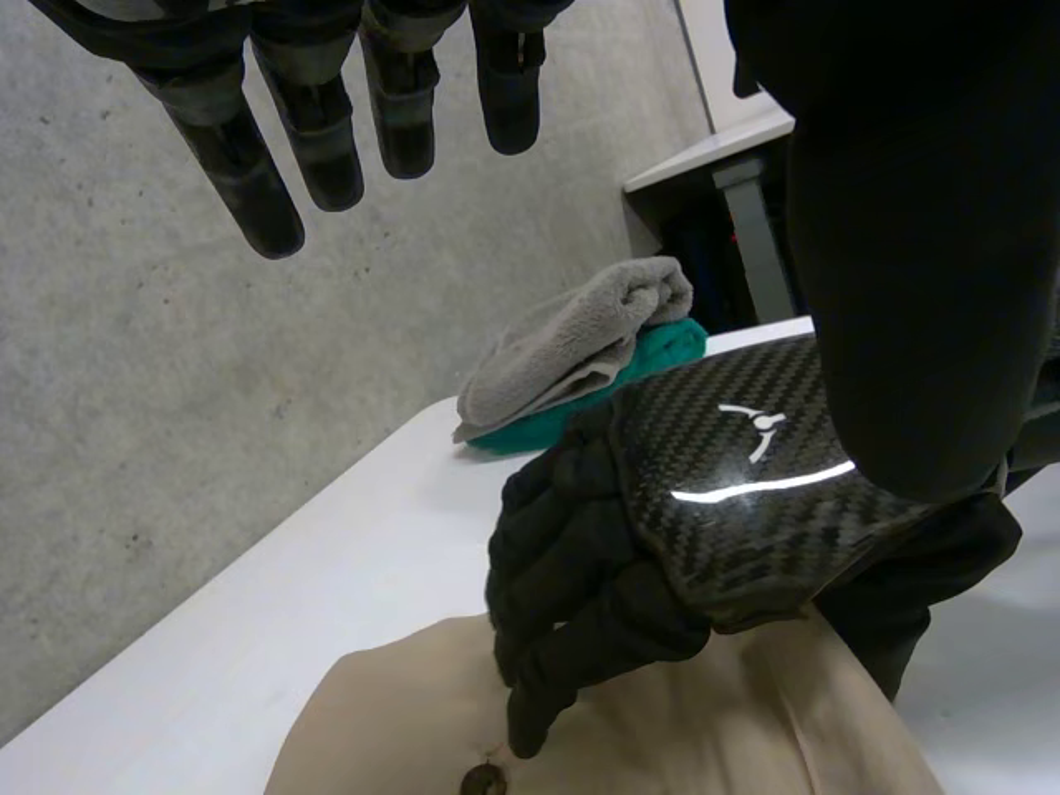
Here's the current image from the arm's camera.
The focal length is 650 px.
Question: Estimate depth: the grey towel at (572, 343).
[A] 45 inches
[B] 21 inches
Answer: B

Question: real length of the grey towel at (572, 343)?
[A] 2 inches
[B] 10 inches
[C] 4 inches
Answer: B

